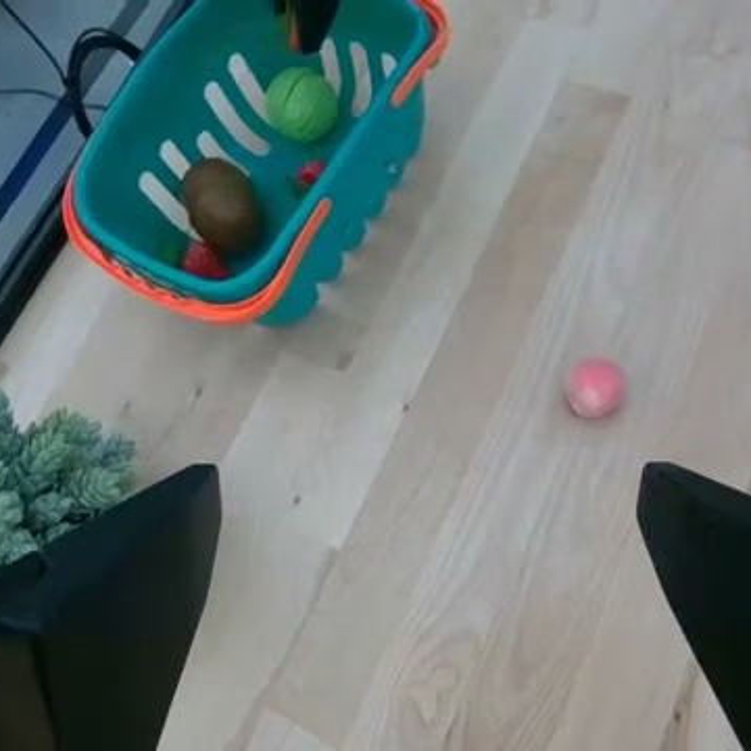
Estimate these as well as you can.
If this shot were printed on clear film and looked at from the front, would the pink-red ball near (x=599, y=378) appear on the left or right of the green ball near (x=301, y=113)?
Answer: Right
If the pink-red ball near (x=599, y=378) is to end up where the green ball near (x=301, y=113) is now, must it go right or left in the camera view?
Answer: Left
If the items were numbered upward starting from the bottom of the picture, which of the green ball near (x=301, y=113) or the pink-red ball near (x=599, y=378) gets the smaller number?
Answer: The pink-red ball
